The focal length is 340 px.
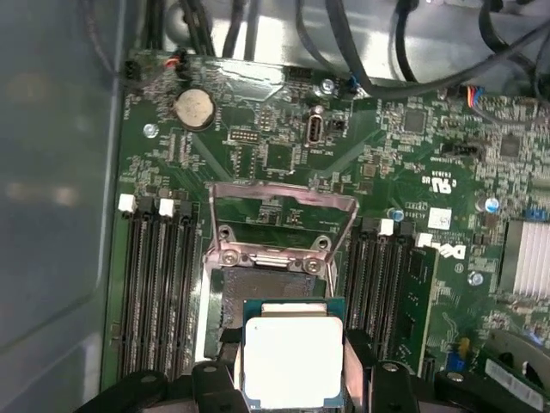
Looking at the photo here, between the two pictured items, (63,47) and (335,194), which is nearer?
(63,47)

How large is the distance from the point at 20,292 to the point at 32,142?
0.056 metres

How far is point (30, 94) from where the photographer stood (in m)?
0.117

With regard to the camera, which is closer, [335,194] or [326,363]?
[326,363]

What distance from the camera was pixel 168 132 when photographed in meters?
0.190

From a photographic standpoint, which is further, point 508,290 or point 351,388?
point 508,290

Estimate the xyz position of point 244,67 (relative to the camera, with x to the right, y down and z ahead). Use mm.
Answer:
(-17, -80, 189)

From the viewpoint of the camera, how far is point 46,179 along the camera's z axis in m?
0.132

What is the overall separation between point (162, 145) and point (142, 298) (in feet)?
0.287

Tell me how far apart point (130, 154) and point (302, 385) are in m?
0.148

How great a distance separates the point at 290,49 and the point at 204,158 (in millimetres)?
84

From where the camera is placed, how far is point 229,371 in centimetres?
10.8

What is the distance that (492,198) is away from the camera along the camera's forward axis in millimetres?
189

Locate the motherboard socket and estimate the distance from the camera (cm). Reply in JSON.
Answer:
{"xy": [259, 288], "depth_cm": 19.1}

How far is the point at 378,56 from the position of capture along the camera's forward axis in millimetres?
204

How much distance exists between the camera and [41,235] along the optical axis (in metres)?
0.133

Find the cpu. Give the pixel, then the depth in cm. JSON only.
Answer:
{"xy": [291, 362], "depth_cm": 14.2}

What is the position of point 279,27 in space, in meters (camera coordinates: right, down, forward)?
(0.003, -0.110, 0.202)

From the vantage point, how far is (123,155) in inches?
7.46
